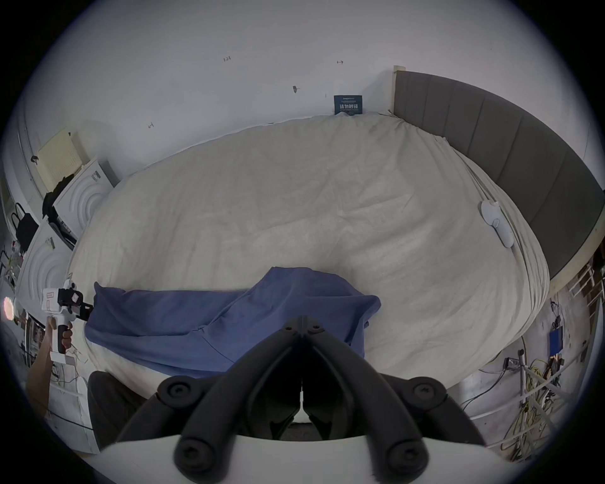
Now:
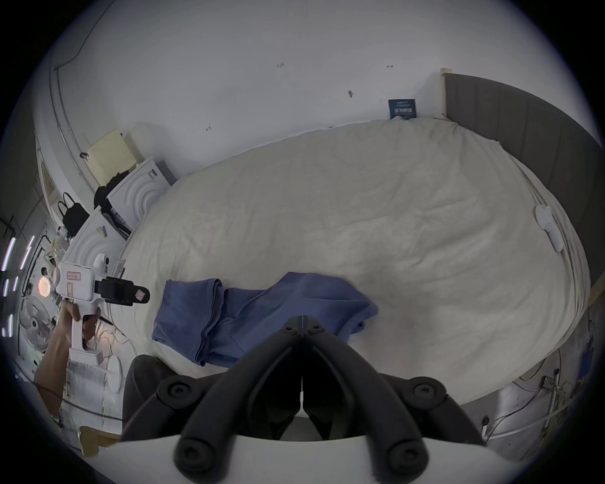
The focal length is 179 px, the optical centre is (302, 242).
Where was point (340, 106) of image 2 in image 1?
[283, 101]
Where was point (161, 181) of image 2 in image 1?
[105, 184]
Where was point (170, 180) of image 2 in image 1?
[113, 182]
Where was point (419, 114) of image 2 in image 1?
[365, 110]
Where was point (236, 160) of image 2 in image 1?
[174, 159]
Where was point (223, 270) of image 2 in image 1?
[151, 281]
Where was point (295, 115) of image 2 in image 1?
[237, 111]
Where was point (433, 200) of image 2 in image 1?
[359, 199]
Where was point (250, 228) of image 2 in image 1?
[175, 236]
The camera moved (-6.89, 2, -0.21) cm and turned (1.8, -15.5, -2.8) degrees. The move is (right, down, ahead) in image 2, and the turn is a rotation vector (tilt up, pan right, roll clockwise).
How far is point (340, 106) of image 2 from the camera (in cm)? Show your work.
In image 1: (283, 101)
Lens distortion: too large to triangulate
Depth ≈ 85.1 cm
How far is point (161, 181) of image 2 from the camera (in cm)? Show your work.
In image 1: (105, 184)
Lens distortion: too large to triangulate
Depth ≈ 118.4 cm
